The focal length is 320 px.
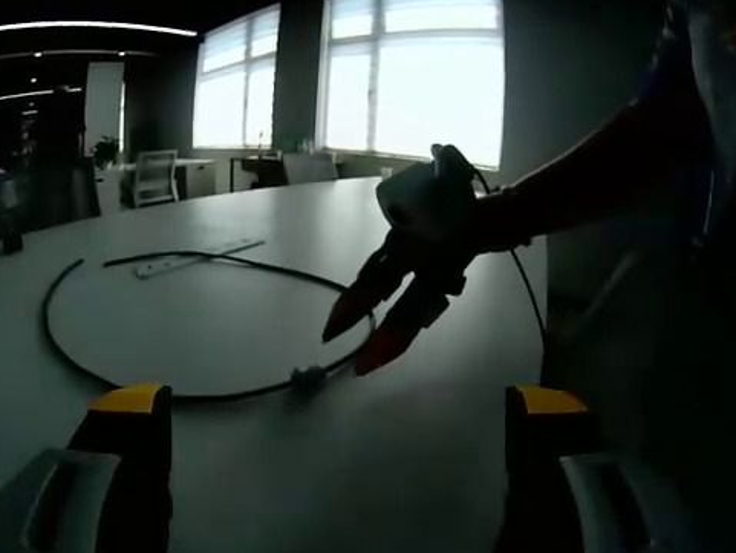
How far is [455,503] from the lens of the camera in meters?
0.186

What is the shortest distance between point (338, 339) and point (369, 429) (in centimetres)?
13.9

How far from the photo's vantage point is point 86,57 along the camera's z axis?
3.022 meters

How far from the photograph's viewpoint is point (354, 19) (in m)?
2.429

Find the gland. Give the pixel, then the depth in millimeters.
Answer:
(303, 379), 284 millimeters

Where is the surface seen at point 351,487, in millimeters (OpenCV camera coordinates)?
(-8, 152, 196)

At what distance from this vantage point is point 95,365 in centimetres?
24.5

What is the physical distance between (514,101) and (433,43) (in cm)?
86.5

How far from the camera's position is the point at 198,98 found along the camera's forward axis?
404.8 centimetres

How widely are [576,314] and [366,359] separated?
7.677ft

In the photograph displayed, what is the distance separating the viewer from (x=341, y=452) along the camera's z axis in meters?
0.226

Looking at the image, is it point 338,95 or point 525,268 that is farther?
point 338,95

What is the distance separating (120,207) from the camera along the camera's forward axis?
2.594 m

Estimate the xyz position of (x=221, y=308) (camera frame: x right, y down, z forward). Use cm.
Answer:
(-19.8, 4.7, 40.5)

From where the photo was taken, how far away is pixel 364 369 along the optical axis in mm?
274

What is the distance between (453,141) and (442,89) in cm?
44.9

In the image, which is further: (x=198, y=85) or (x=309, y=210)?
(x=198, y=85)

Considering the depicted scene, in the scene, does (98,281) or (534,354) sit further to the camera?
(98,281)
